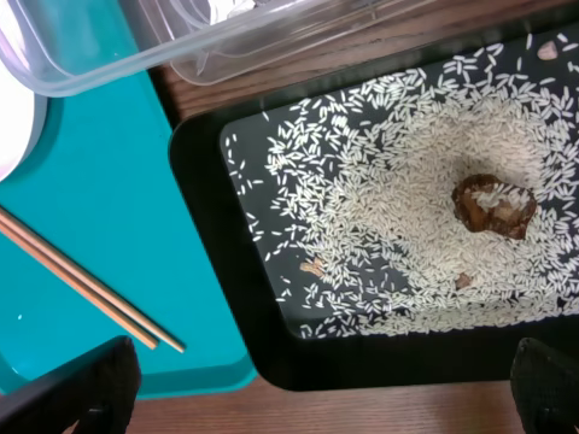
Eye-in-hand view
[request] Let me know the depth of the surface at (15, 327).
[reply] The surface at (15, 327) sits 38.3 centimeters from the camera.
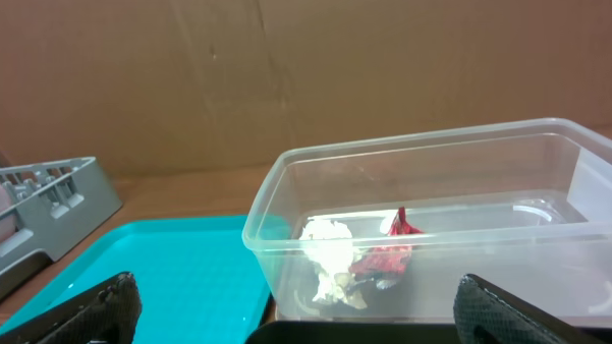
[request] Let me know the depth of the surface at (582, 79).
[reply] The surface at (582, 79) sits 51.0 centimeters from the camera.
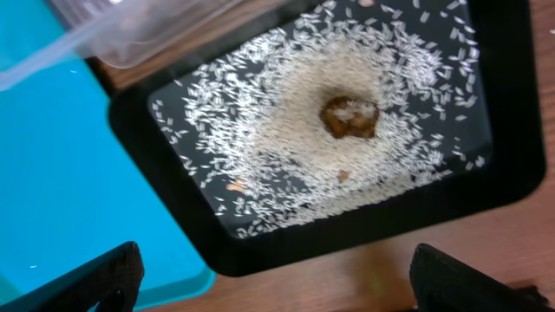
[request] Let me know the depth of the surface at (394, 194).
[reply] The surface at (394, 194) sits 24.9 centimeters from the camera.
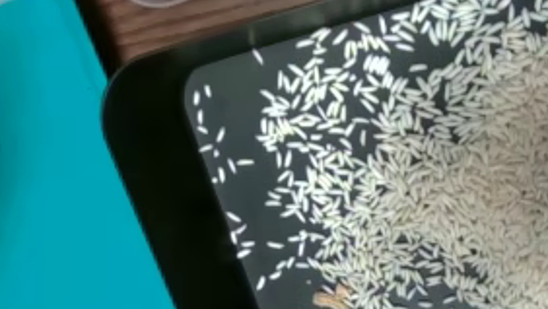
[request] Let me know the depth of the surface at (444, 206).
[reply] The surface at (444, 206) sits 23.2 centimeters from the camera.
